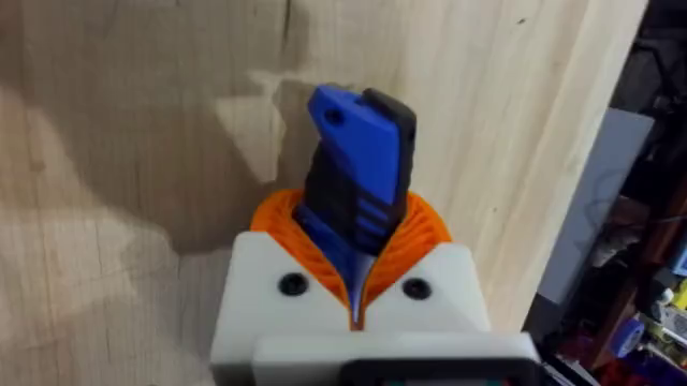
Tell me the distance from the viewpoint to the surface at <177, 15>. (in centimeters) 14.9 centimeters
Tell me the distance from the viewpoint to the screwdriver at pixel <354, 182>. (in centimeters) 16.2 centimeters
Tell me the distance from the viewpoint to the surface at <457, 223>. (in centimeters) 30.0 centimeters
